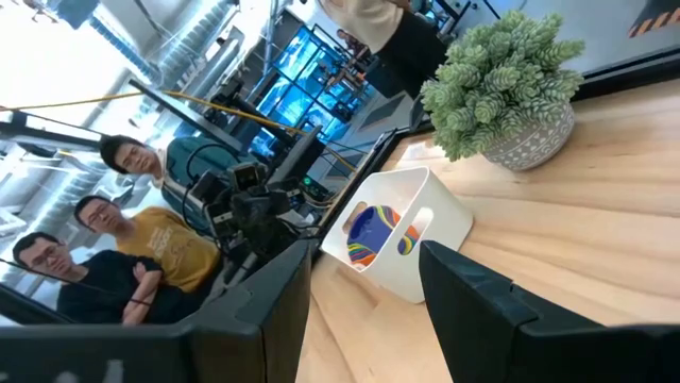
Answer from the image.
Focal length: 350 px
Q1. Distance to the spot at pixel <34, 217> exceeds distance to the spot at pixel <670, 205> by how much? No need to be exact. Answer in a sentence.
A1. The spot at pixel <34, 217> is farther by 357 cm.

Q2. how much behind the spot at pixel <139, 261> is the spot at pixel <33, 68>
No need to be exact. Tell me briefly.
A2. Estimated 121 cm.

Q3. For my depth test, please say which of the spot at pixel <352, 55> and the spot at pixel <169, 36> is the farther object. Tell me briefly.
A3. Probably the spot at pixel <352, 55>.

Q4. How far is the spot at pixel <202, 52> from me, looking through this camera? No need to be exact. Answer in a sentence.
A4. The spot at pixel <202, 52> sits about 464 cm away.

